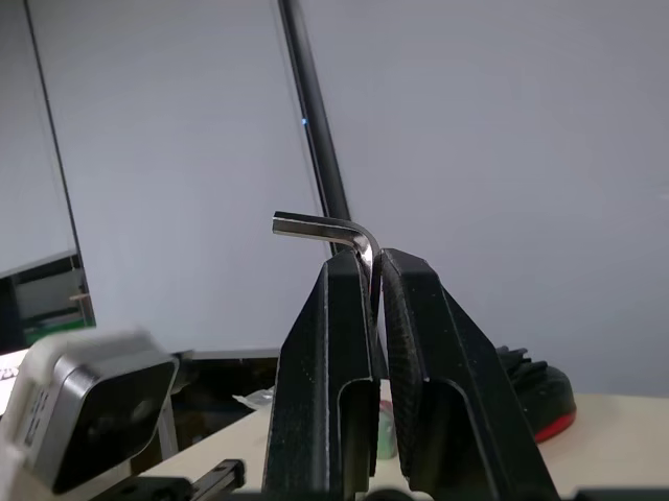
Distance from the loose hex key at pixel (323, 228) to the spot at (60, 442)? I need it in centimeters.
9.4 cm.
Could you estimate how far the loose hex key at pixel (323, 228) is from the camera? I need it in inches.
4.0 in.
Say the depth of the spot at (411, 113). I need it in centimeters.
83.1 cm.
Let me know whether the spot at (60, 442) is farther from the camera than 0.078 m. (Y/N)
Y.
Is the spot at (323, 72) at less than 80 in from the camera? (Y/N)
Y.
